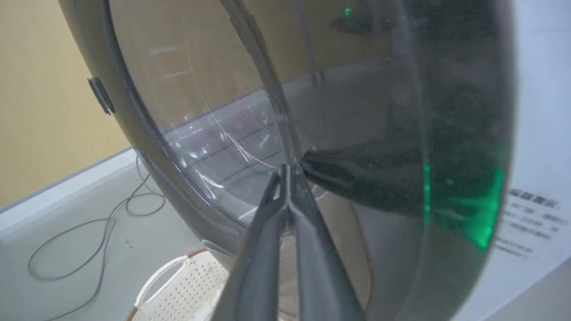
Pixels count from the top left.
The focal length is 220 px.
Pixel (159, 297) appears at a camera distance of 42.0 cm.
Relative to the camera, pixel (127, 251) sits at a depth of 65.4 cm.
The camera sees pixel (93, 130) at a depth of 85.3 cm.
The distance from pixel (90, 164) to pixel (159, 297) is 77.6 cm.
The distance from the camera to pixel (90, 164) comes out to 88.8 cm.
Pixel (59, 35) lies at a distance from pixel (146, 244) of about 75.5 cm.
